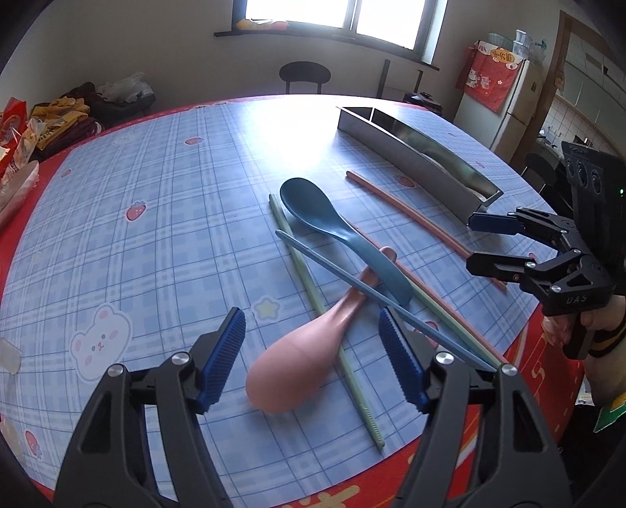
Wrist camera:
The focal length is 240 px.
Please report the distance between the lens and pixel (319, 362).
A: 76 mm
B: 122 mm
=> B
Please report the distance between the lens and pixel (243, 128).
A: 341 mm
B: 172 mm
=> A
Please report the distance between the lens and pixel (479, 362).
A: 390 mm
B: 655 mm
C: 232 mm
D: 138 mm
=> D
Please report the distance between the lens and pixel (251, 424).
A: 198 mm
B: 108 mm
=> B
